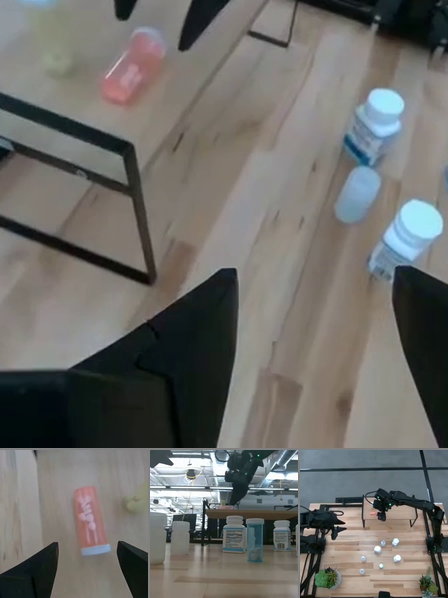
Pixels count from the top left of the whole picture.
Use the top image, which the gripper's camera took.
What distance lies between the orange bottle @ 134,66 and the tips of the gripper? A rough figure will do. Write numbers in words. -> twenty-eight centimetres
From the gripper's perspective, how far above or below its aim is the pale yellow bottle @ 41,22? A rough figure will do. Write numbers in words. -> up eight centimetres
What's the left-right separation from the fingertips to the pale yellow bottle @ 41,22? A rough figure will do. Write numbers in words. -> left sixteen centimetres
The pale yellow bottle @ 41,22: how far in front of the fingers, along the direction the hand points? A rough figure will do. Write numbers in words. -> twenty-one centimetres
